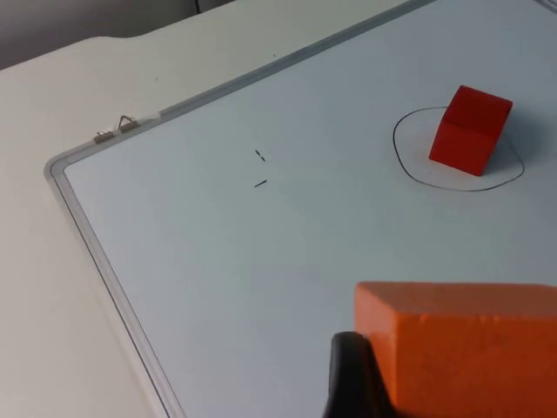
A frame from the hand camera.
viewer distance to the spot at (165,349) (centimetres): 40.5
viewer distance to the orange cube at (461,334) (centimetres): 9.1
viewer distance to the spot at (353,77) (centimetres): 57.1
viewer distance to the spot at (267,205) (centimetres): 47.6
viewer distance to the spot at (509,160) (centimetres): 49.7
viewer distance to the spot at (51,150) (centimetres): 53.4
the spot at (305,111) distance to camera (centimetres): 54.3
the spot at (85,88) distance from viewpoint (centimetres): 58.7
